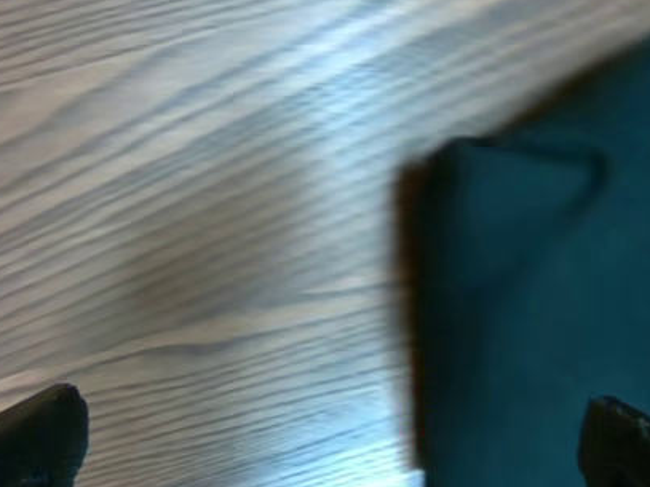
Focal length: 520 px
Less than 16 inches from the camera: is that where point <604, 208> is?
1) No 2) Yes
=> 2) Yes
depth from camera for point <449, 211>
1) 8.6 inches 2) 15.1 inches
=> 1) 8.6 inches
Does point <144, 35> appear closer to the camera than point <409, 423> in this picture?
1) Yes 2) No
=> 1) Yes
